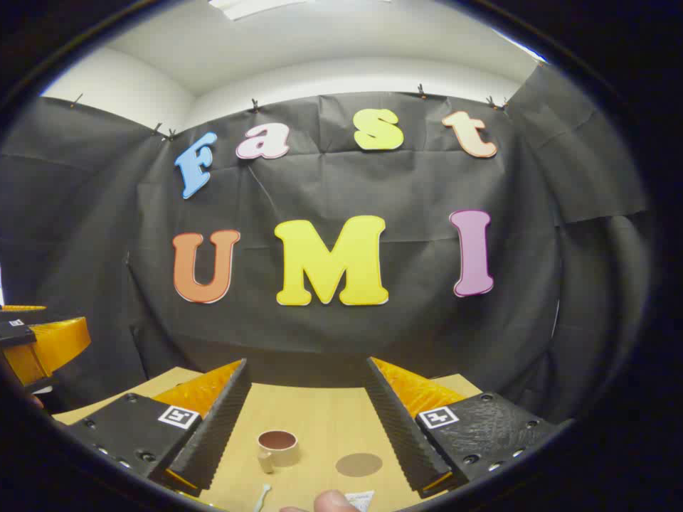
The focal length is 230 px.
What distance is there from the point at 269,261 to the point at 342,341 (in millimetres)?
367

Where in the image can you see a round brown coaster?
(358, 465)

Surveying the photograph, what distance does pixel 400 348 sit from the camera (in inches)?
25.27

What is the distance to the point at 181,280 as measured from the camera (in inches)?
27.24

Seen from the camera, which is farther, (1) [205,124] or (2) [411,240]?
(1) [205,124]

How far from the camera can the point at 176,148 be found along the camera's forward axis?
770 millimetres

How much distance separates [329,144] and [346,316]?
0.680 meters

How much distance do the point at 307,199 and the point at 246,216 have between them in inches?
8.74

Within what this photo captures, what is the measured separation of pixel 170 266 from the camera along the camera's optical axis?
27.59 inches

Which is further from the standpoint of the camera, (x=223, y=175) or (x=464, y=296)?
(x=223, y=175)

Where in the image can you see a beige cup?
[277, 447]

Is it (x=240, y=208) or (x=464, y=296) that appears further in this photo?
(x=240, y=208)

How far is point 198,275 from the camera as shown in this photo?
695mm

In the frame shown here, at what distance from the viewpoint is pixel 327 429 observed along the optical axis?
1.312 ft

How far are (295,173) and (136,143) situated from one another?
2.785ft

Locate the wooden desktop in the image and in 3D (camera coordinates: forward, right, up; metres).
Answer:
[323, 419], at (0.447, -0.028, -0.477)

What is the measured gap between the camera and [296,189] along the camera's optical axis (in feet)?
2.385

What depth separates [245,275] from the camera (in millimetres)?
691

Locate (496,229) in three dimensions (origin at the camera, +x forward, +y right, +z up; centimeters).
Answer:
(64.9, 53.6, 10.6)

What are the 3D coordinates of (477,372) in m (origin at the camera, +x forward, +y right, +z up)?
(0.615, 0.515, -0.465)
